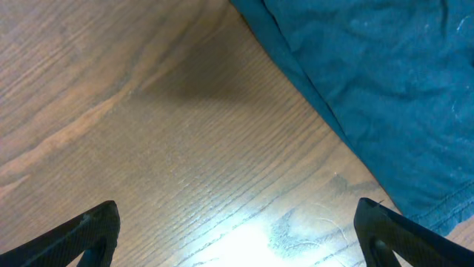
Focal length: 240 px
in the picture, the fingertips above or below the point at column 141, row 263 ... above
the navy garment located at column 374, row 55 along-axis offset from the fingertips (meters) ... 0.168
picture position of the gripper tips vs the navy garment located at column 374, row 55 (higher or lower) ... lower
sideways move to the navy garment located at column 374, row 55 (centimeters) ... 13.3 to the right
